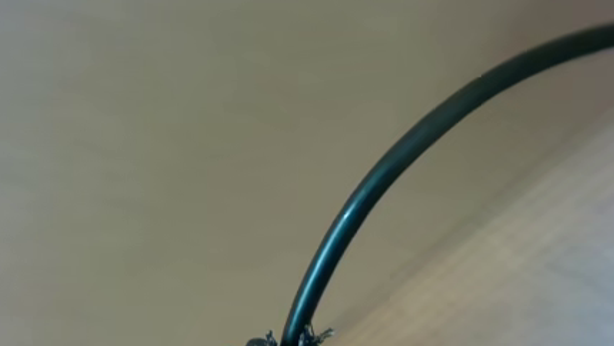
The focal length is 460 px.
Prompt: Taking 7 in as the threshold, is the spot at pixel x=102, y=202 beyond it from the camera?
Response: Yes.

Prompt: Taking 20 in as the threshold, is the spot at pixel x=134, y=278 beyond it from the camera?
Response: No.

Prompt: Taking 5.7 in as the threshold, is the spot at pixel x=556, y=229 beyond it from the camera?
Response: Yes.

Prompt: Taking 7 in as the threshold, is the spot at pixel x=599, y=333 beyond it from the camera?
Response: Yes.

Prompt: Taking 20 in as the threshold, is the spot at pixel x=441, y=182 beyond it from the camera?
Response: No.

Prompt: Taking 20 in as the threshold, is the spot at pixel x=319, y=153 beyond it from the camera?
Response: No.

